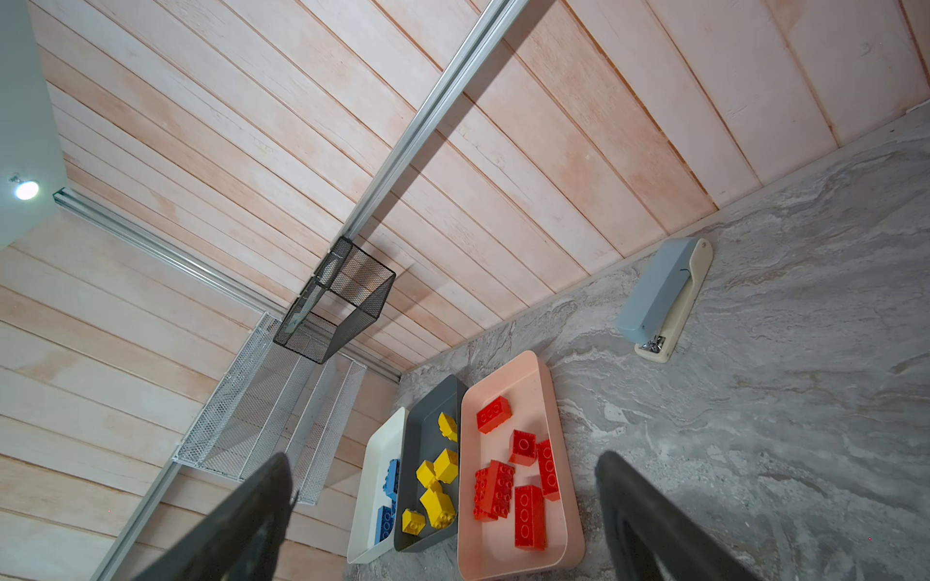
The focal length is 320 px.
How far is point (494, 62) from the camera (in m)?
0.41
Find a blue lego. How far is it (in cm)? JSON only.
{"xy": [392, 479], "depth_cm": 70.0}
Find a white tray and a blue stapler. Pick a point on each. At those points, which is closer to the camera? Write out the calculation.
White tray: pixel (385, 440), depth ≈ 87.6 cm
Blue stapler: pixel (654, 313), depth ≈ 37.8 cm
Compare the depths: 37.8 < 87.6
Closer: blue stapler
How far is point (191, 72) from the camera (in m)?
0.51
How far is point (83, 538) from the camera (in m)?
0.60
